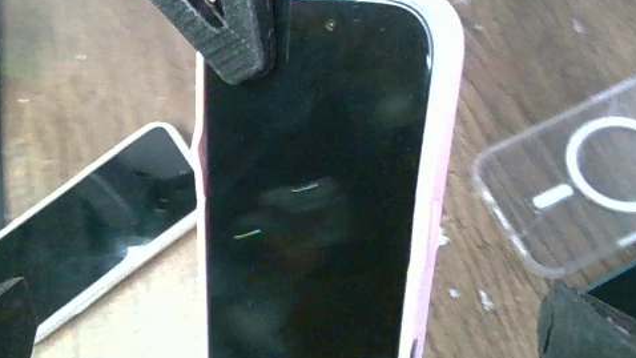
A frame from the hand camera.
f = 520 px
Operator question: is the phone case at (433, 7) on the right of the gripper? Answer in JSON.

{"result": true}

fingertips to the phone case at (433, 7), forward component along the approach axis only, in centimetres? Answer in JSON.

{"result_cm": 4.1}

